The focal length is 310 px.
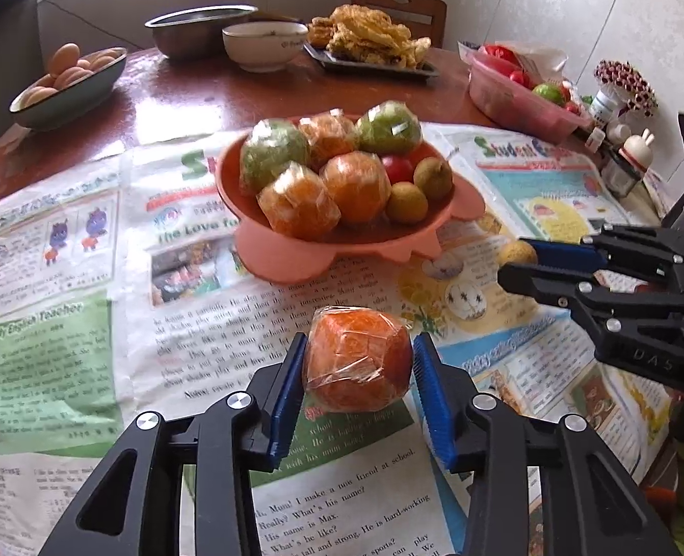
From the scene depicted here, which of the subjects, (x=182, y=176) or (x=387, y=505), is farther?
(x=182, y=176)

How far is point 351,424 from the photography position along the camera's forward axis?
12.6cm

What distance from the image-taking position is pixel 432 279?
178 millimetres

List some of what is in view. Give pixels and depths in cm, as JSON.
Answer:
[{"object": "steel bowl", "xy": [191, 30], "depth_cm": 29.8}, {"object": "white bowl", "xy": [261, 46], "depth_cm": 28.7}]

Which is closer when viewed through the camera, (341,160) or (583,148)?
(341,160)

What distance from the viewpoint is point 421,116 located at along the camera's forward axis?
314 mm

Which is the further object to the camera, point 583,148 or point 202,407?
point 583,148

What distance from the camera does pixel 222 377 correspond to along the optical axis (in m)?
0.128

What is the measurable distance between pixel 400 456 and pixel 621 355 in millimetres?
105

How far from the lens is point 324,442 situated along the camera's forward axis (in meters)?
0.119

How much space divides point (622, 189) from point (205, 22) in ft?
2.099

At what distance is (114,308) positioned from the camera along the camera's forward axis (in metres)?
0.134

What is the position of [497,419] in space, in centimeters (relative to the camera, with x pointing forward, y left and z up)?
(6.7, -3.9, -3.7)

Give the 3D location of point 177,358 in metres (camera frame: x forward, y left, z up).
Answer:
(0.128, 0.076, -0.037)

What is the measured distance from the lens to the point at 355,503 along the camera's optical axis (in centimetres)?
10.5

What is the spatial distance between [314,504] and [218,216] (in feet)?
0.528

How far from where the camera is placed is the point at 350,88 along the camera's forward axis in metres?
0.331

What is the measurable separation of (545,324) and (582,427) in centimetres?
13.4
